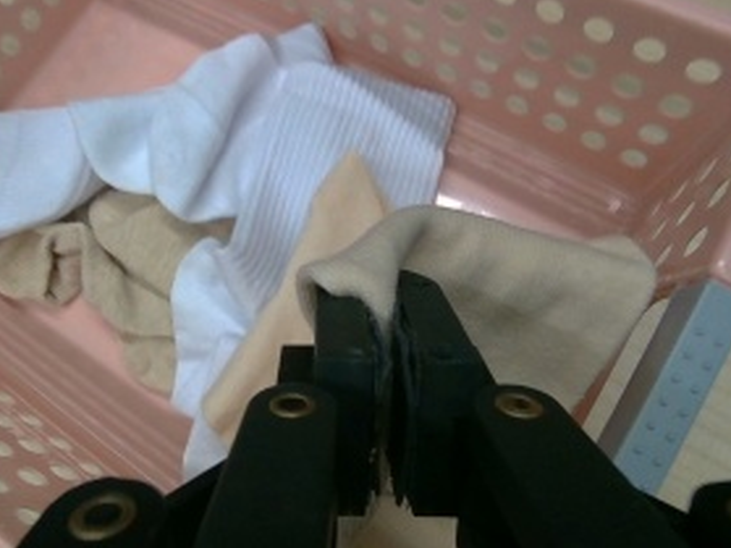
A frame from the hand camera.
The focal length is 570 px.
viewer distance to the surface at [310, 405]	3 inches.
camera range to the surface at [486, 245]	5 inches.
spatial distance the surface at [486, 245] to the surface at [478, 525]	3 inches.
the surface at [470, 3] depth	7 inches.
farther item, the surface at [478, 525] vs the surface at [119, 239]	The surface at [119, 239].
